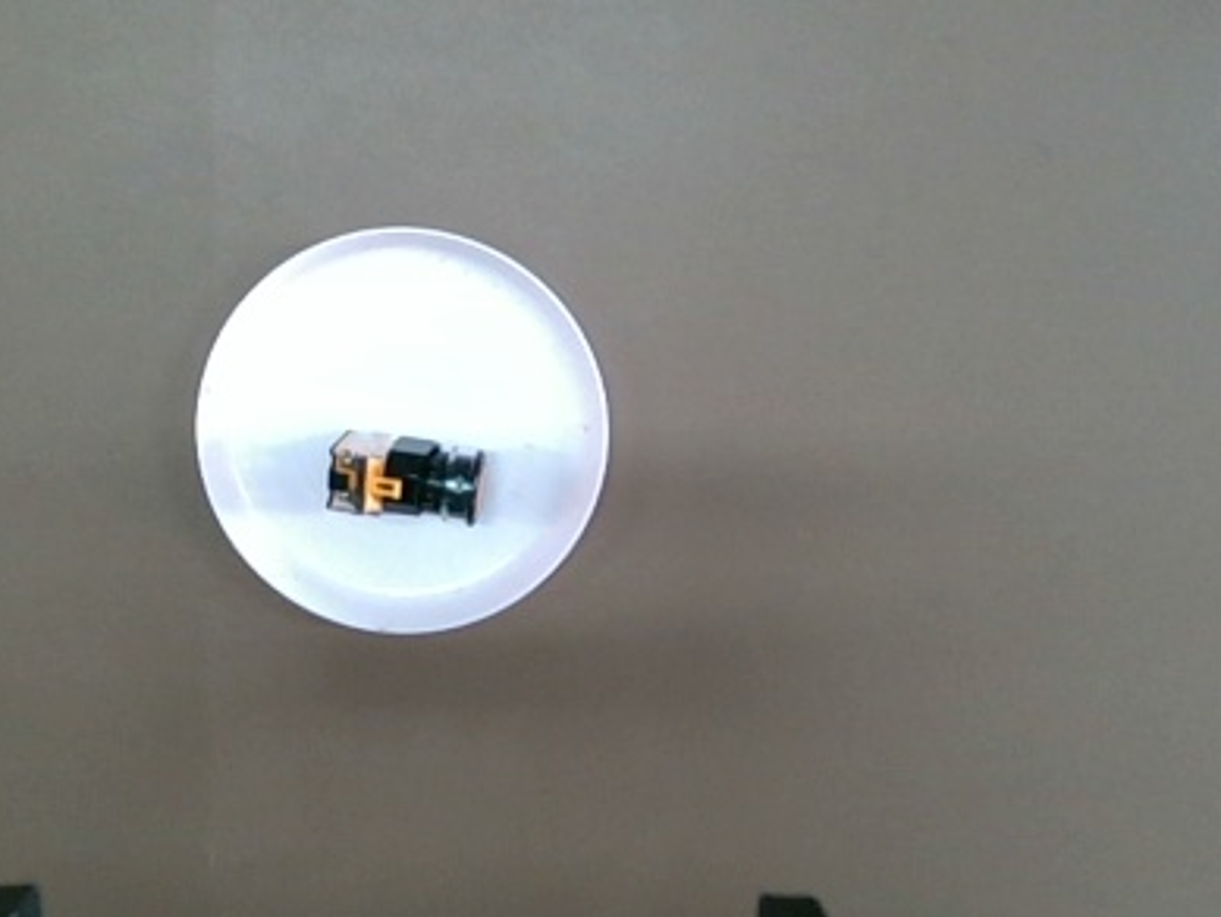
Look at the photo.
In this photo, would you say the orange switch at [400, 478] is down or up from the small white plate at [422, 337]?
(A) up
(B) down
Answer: B
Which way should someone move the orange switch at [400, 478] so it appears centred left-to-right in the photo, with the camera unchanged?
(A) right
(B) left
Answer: A
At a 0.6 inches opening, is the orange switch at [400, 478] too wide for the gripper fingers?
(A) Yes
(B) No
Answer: A
